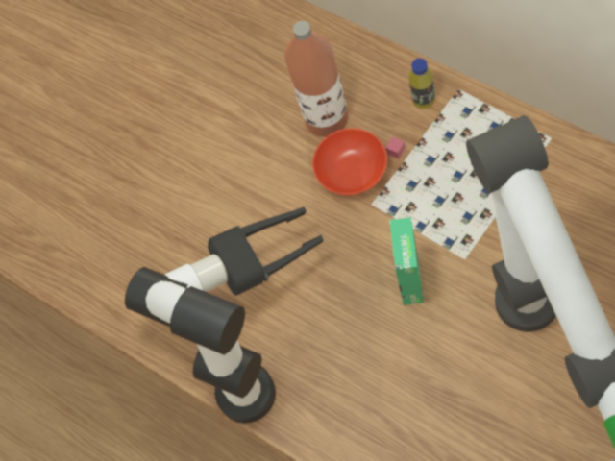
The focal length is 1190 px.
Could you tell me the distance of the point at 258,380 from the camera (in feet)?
6.888

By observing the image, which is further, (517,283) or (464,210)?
(464,210)

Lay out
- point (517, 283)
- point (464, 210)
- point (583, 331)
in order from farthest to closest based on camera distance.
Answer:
point (464, 210)
point (517, 283)
point (583, 331)

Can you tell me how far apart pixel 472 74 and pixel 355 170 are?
25.59 inches

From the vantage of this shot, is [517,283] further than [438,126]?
No

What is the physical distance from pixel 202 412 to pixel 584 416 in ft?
3.841

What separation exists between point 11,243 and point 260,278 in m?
0.574

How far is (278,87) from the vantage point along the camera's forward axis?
7.848 feet

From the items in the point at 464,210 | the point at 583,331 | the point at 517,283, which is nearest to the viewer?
the point at 583,331

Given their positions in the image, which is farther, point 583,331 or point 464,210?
point 464,210

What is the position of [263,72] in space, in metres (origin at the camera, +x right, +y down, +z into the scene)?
(-0.089, -0.321, 2.413)

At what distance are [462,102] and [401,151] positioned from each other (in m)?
0.162

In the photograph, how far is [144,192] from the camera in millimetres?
2338

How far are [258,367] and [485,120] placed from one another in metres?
0.681

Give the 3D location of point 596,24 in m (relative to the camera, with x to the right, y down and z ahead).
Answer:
(0.569, -0.406, 2.336)

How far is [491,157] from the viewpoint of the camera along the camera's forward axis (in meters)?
1.729

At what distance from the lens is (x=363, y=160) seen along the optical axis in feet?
7.504

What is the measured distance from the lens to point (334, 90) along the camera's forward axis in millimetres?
2204

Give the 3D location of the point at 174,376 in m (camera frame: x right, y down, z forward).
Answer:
(-0.243, 0.267, 2.165)

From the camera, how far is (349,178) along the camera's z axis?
7.468 feet

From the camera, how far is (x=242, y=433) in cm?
288.5

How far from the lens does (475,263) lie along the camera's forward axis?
2.167m

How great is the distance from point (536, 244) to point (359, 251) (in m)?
0.514
